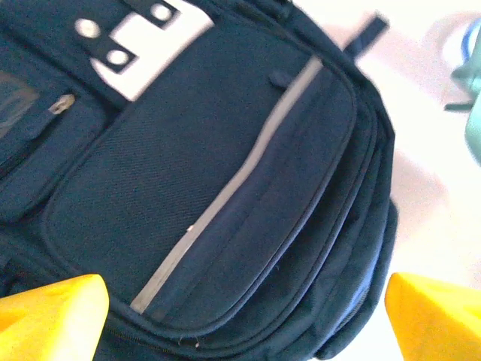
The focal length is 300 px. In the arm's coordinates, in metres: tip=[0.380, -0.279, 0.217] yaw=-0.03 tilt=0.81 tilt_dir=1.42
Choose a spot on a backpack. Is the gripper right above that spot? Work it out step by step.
Backpack: pixel (196, 147)
Spot straight below the gripper: (227, 286)
Offset right in the picture ~ -0.023 m
Offset up in the picture ~ 0.094 m
Picture right, in the arm's axes = (cos(yaw), sin(yaw)) = (cos(-0.03), sin(-0.03)) = (1.000, -0.030)
Picture up, in the arm's axes = (-sin(yaw), cos(yaw)) = (0.030, 1.000)
Move = offset right * picture right + offset up * picture up = -0.023 * (1.000, -0.030) + 0.094 * (0.030, 1.000) = (-0.020, 0.095) m
New position = tip + move = (0.380, -0.279) + (-0.020, 0.095) = (0.360, -0.184) m
Distance to move = sqrt((-0.020)**2 + 0.095**2) = 0.097 m
Lined up (within 0.02 m)? 0.097 >= 0.02, so no
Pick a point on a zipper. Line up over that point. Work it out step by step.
Zipper: pixel (35, 135)
Spot straight below the gripper: (227, 286)
Offset right in the picture ~ -0.147 m
Offset up in the picture ~ 0.108 m
Picture right, in the arm's axes = (cos(yaw), sin(yaw)) = (cos(-0.03), sin(-0.03)) = (1.000, -0.030)
Picture up, in the arm's axes = (-sin(yaw), cos(yaw)) = (0.030, 1.000)
Move = offset right * picture right + offset up * picture up = -0.147 * (1.000, -0.030) + 0.108 * (0.030, 1.000) = (-0.144, 0.112) m
New position = tip + move = (0.380, -0.279) + (-0.144, 0.112) = (0.236, -0.167) m
Distance to move = sqrt((-0.144)**2 + 0.112**2) = 0.182 m
Lined up already (within 0.02 m)? 0.182 >= 0.02, so no
